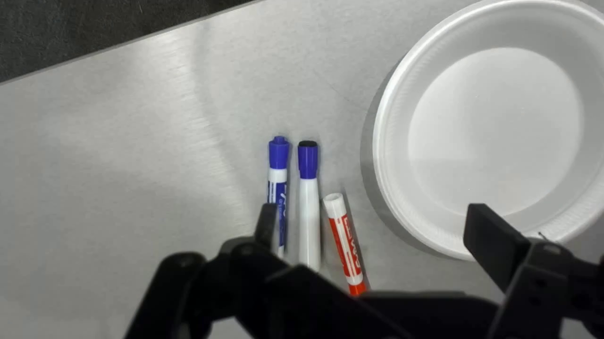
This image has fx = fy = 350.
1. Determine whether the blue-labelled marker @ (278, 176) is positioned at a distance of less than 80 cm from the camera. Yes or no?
Yes.
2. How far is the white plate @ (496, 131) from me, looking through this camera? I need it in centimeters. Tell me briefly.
The estimated depth of the white plate @ (496, 131) from the camera is 31.0 cm.
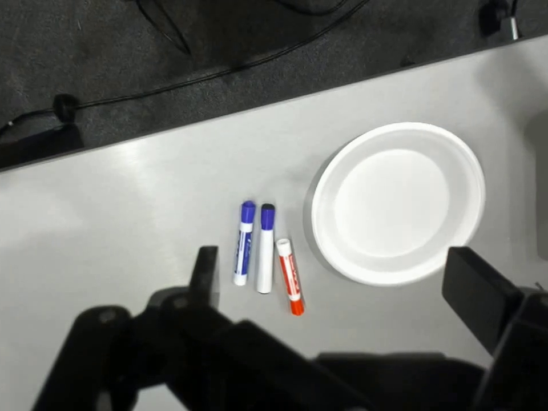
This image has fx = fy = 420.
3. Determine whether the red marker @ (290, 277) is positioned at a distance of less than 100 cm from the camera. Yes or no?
Yes.
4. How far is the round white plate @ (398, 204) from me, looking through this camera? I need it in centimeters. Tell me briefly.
The estimated depth of the round white plate @ (398, 204) from the camera is 57.3 cm.
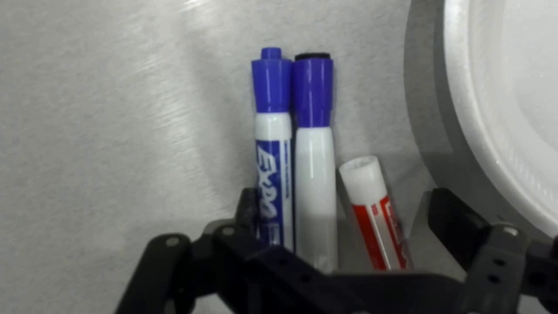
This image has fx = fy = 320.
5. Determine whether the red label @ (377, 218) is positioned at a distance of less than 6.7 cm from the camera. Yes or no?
No.
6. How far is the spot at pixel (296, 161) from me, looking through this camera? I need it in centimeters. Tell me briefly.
The estimated depth of the spot at pixel (296, 161) from the camera is 14.9 cm.
